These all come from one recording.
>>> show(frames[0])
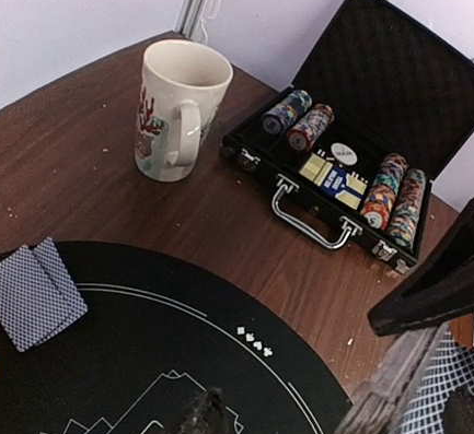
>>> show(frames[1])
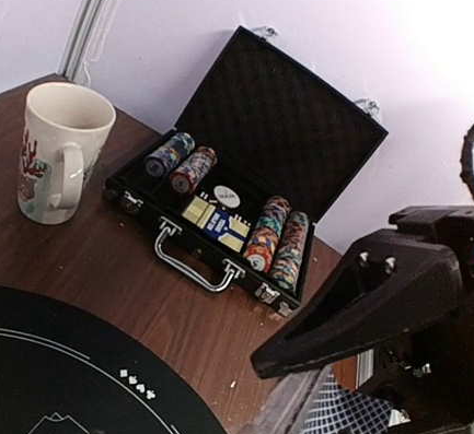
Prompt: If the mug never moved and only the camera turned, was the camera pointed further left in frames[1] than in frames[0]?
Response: no

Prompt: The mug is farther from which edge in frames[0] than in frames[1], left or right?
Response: left

